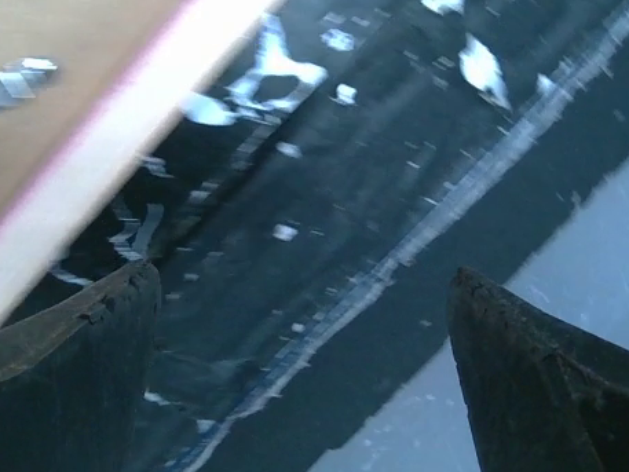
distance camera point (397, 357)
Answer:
25.0cm
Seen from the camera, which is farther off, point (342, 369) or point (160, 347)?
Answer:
point (342, 369)
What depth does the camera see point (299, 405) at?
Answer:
24.2cm
